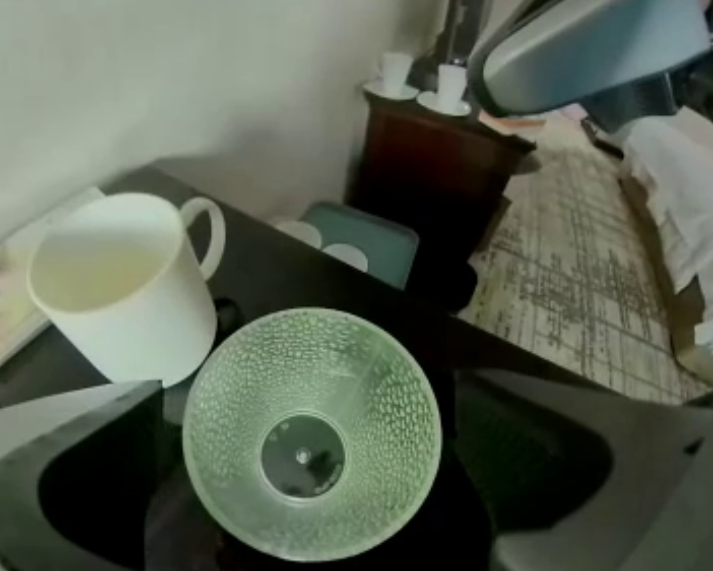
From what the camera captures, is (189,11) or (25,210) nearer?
(25,210)

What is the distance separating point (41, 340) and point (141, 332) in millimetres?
134

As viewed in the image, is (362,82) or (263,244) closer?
(263,244)

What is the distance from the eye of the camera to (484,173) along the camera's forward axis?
770 millimetres

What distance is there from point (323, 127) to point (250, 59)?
0.320m

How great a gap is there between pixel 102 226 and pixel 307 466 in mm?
175

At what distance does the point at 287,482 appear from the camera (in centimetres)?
14.8

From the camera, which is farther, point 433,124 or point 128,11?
point 433,124

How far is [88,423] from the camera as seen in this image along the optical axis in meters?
0.060

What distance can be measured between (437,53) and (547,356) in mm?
1146

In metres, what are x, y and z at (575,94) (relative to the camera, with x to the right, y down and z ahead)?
(0.068, -0.053, 0.072)

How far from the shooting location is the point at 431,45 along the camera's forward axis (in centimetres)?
119.0

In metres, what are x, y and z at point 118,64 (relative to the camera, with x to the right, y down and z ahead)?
(-0.246, -0.227, 0.208)

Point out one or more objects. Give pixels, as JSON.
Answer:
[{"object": "green textured glass cup", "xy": [311, 429]}, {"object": "white mug", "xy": [124, 293]}]

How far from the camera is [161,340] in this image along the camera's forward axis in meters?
0.136

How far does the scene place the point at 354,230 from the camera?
0.605 m

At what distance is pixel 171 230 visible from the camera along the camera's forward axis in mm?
142

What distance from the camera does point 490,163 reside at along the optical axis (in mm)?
740
